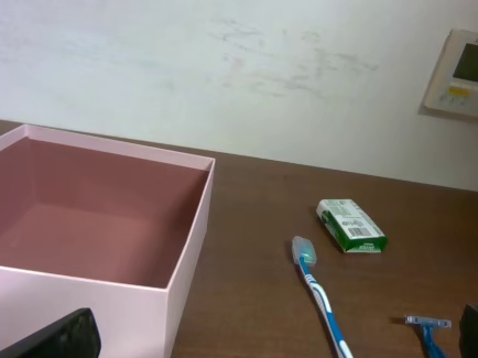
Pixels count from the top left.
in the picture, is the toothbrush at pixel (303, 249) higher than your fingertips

yes

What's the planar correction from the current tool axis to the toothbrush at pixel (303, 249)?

35 millimetres to the right; 146 millimetres down

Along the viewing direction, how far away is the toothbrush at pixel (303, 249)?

396 millimetres

